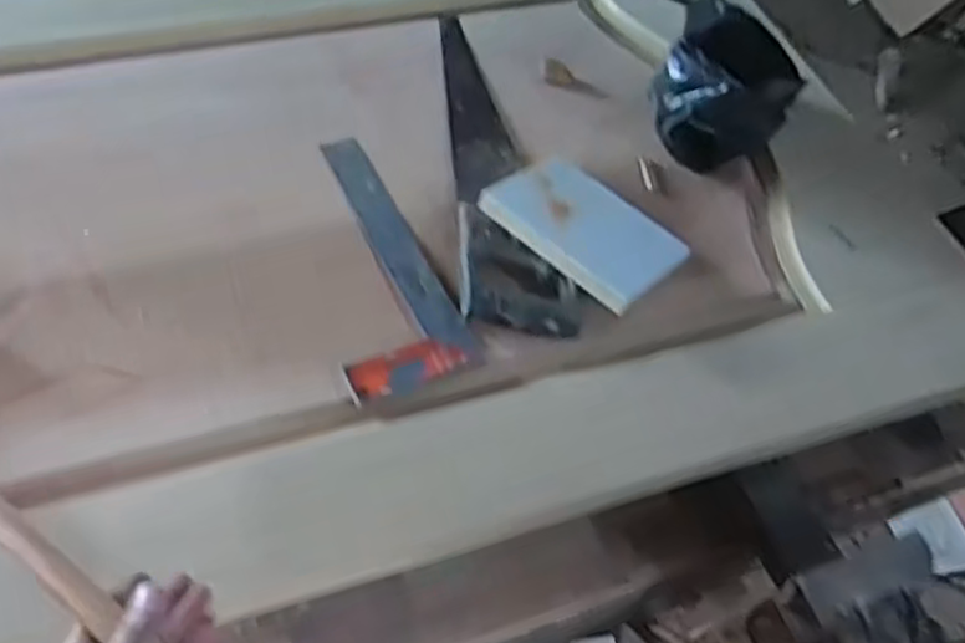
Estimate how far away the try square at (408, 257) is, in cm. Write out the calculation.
Edges: (321, 146), (424, 387)
True span ≈ 24.5 cm
Apparent span = sqrt((424 - 321)^2 + (387 - 146)^2) = 262 px
Focal length ≈ 870 px
Depth = focal length * true span / apparent span = 870 * 24.5 / 262 = 81.4 cm
